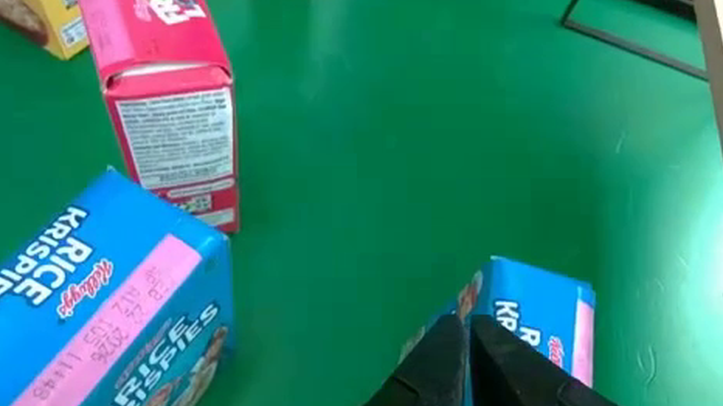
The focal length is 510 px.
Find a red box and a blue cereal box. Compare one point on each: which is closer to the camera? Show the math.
Red box: pixel (160, 58), depth ≈ 16.3 cm
Blue cereal box: pixel (87, 337), depth ≈ 12.5 cm
Comparison: 12.5 < 16.3
Closer to the camera: blue cereal box
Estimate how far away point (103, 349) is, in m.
0.125
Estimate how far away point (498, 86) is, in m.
0.389
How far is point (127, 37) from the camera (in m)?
0.162
